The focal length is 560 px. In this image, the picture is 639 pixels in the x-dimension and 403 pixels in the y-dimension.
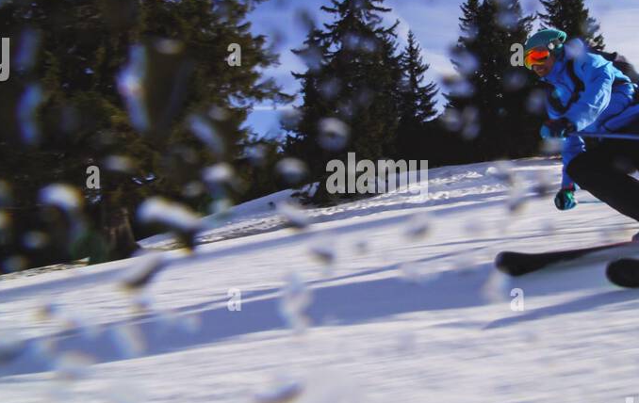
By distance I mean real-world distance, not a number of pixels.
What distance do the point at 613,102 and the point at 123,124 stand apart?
10.6 meters

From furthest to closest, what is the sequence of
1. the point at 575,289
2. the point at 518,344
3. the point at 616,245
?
the point at 616,245
the point at 575,289
the point at 518,344

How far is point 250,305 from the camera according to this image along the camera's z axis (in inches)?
166

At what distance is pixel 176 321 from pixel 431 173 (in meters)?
21.3

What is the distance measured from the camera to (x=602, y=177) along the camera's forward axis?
4.28 meters

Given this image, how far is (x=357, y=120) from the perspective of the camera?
24.0 metres

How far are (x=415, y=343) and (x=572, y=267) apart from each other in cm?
172

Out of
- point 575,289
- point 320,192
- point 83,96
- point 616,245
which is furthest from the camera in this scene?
point 320,192

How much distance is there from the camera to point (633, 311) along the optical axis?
2757 mm

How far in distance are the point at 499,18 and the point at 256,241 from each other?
27486 mm

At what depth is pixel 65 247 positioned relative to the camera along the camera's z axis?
49.1 feet

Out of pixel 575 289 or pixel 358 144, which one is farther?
pixel 358 144

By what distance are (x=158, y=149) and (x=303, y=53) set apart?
14.2 m

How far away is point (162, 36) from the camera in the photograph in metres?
14.0

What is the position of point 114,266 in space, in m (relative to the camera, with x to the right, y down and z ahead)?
(-2.58, 0.85, 7.46)

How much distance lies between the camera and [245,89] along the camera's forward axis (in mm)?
15098

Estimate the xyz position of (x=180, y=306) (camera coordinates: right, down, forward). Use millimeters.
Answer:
(-1045, 811, 4407)

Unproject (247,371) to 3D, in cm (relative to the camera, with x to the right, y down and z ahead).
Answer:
(-34, 82, 271)

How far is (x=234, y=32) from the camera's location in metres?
15.1

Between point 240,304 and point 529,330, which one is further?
point 240,304

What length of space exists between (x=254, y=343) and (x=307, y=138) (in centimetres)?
2086

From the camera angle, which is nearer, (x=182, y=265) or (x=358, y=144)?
(x=182, y=265)

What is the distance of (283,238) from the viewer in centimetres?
829
